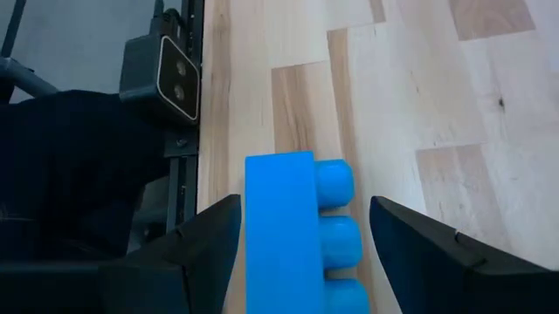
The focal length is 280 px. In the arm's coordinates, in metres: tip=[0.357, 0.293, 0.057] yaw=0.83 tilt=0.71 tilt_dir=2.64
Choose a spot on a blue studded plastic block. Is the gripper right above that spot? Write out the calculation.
Blue studded plastic block: at (301, 243)
Where the gripper would land: (314, 217)
Error right in the image ≈ -0.007 m
Error up in the image ≈ -0.013 m
Image right, in the arm's axes = (cos(yaw), sin(yaw)) = (cos(0.83), sin(0.83)) = (0.675, 0.738)
Image up, in the arm's axes = (-sin(yaw), cos(yaw)) = (-0.738, 0.675)
Move = error right · image right + error up · image up = -0.007 · (0.675, 0.738) + (-0.013) · (-0.738, 0.675) = (0.005, -0.014) m
Goal = tip + move = (0.357, 0.293) + (0.005, -0.014) = (0.362, 0.279) m
Distance to move = √(0.005² + (-0.014)²) = 0.015 m
Lined up (within 0.02 m)? 0.015 < 0.02, so yes
